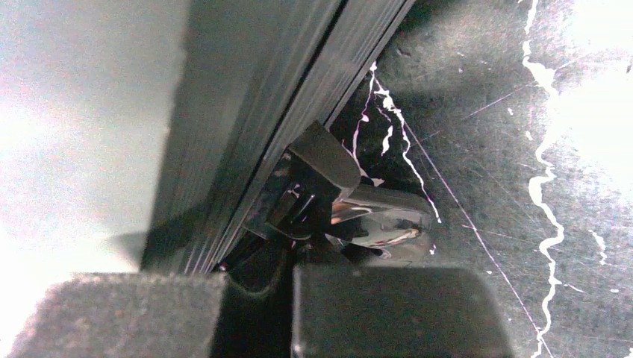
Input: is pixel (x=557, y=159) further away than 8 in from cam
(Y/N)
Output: N
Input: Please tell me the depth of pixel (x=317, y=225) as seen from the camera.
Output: About 11.5 cm.
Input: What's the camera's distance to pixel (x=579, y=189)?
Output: Pixel (x=579, y=189) sits about 9.6 cm away.
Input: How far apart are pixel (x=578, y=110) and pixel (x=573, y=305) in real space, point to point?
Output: Roughly 7.4 cm.
